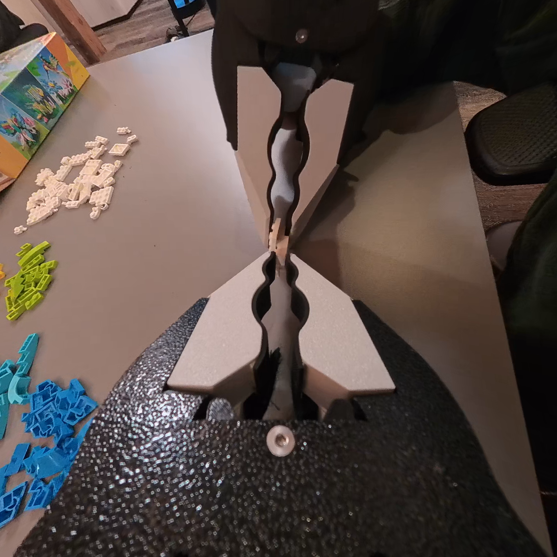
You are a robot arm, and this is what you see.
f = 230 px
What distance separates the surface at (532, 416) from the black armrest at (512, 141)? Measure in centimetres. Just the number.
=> 16.9
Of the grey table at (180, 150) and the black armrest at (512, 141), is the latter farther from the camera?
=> no
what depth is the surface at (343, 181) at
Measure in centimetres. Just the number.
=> 18.7
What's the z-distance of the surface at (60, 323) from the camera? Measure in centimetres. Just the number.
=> 20.3
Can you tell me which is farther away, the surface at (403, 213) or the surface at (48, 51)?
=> surface at (48, 51)
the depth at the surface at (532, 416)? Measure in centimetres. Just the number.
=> 11.5
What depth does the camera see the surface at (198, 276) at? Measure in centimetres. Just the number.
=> 18.6
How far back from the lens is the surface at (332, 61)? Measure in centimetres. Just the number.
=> 12.9
